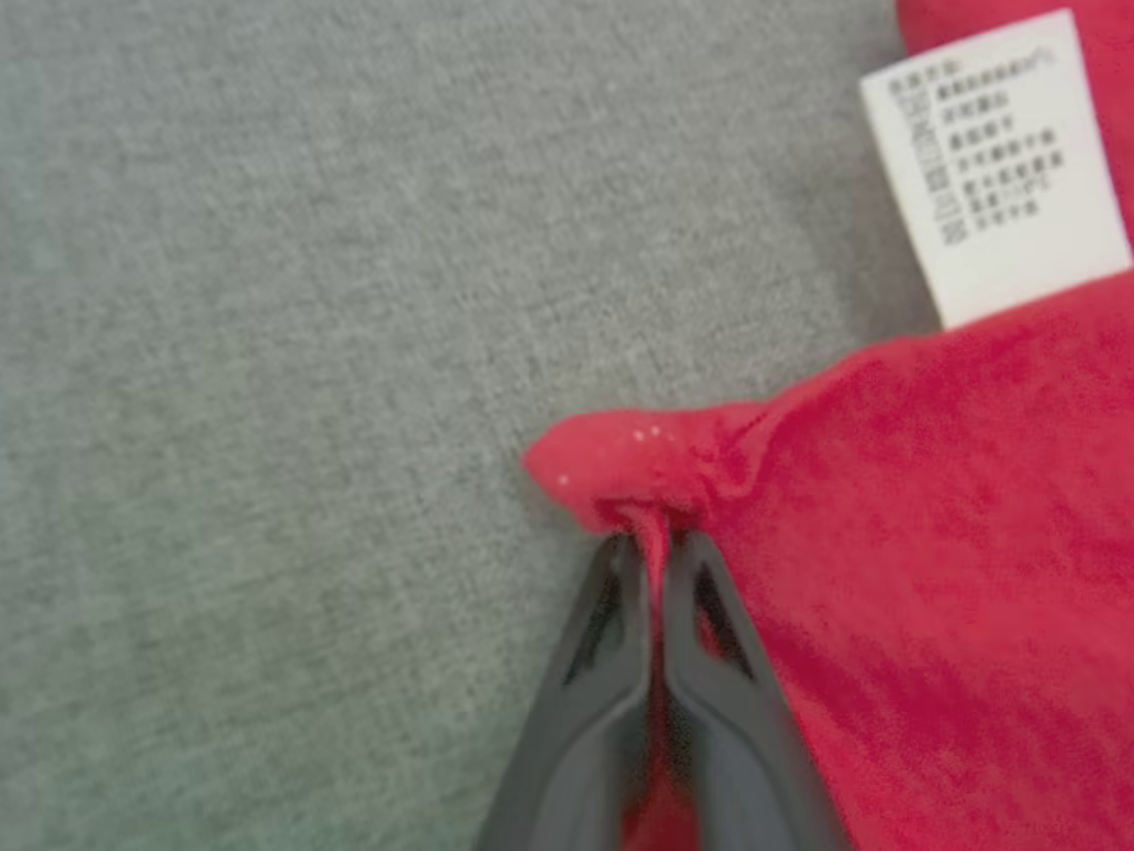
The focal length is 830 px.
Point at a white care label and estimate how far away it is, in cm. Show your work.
Position in the image: (980, 109)
Opposite edges: (961, 40), (1045, 294)
Apparent span = √((1045 - 961)² + (294 - 40)²) = 268 px
Real span ≈ 3.5 cm
Distance = focal length · real span / apparent span = 830 · 3.5 / 268 = 10.8 cm
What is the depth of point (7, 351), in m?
0.093
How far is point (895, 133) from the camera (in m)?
0.107
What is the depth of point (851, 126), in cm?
12.7
